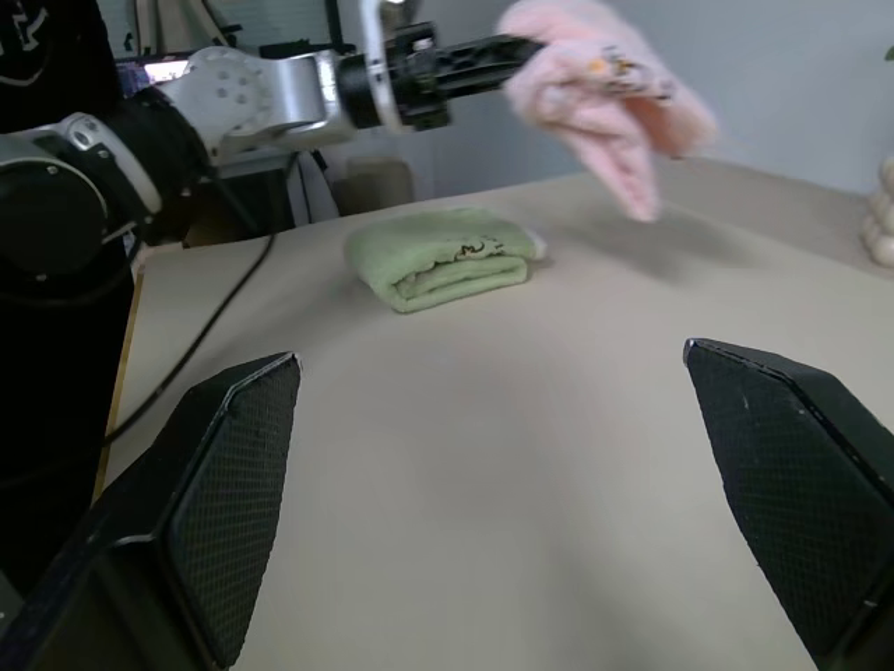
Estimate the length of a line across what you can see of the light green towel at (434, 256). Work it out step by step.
Real size ≈ 15.5 cm
Endpoints: (361, 276), (527, 232)
Size in the image = √((527 − 361)² + (276 − 232)²) = 172 px
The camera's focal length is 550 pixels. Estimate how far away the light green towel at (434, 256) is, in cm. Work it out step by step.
Distance = focal length × real size ÷ size in the image = 550 × 15.5 ÷ 172 = 49.6 cm
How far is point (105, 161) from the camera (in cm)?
29.8
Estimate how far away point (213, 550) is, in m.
0.064
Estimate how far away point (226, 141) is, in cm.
34.5
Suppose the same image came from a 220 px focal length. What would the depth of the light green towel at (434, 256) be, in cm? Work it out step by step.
Distance = focal length × real size ÷ size in the image = 220 × 15.5 ÷ 172 = 19.8 cm
